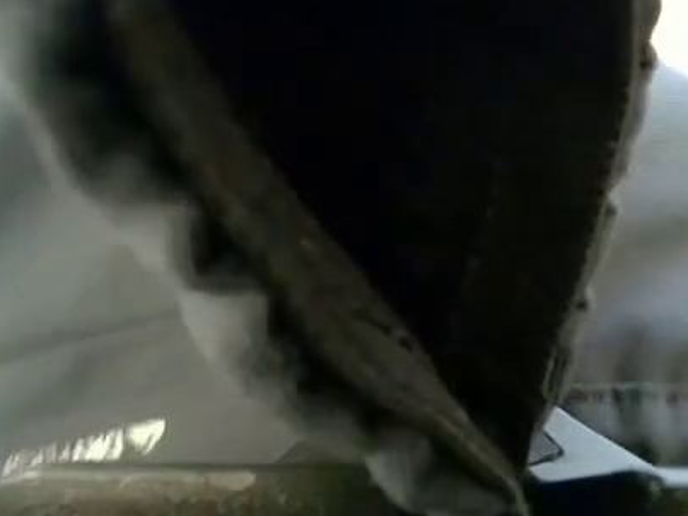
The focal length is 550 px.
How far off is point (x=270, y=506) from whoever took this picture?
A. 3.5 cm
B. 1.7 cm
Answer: A
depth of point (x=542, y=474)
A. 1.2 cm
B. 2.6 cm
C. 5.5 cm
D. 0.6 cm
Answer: C
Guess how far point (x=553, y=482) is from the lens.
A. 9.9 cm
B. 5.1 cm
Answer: B
